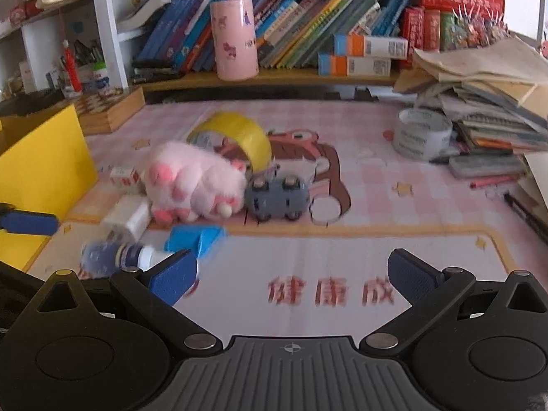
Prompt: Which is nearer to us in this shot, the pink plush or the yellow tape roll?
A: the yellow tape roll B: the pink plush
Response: B

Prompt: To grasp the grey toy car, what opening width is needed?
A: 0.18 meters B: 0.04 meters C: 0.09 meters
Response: B

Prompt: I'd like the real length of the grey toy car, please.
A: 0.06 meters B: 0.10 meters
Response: A

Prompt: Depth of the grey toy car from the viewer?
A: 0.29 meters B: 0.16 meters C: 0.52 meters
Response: A

